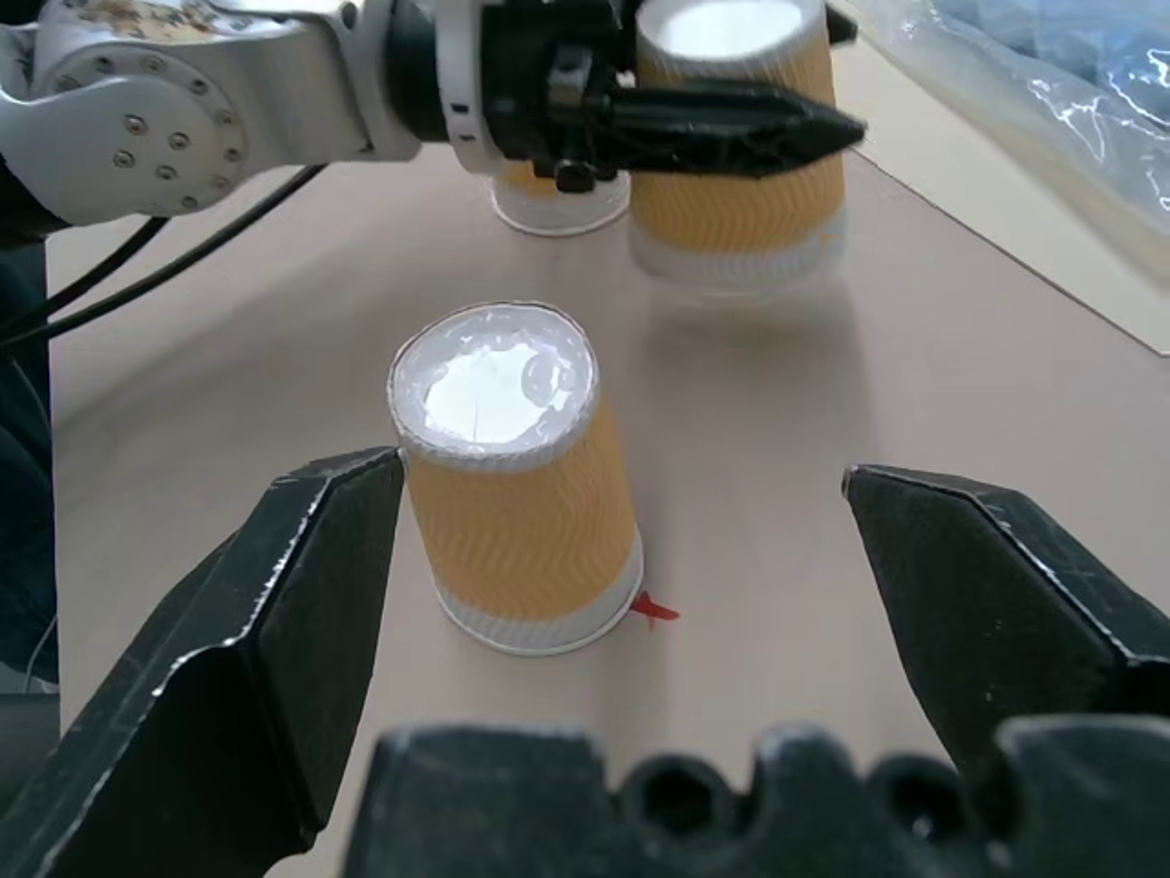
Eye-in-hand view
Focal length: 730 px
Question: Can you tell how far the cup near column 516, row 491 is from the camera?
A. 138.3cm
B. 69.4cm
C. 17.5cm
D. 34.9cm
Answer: C.

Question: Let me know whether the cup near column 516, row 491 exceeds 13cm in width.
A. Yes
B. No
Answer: B.

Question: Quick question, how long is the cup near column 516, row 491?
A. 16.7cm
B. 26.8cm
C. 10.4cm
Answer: C.

